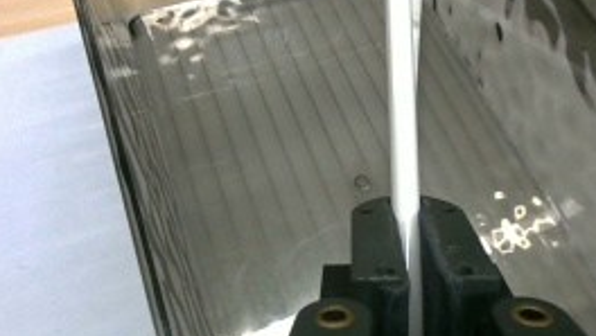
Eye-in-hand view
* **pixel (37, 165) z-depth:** 220 millimeters
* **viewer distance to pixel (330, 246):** 195 millimeters
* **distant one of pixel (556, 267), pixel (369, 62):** pixel (369, 62)
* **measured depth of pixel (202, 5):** 262 millimeters
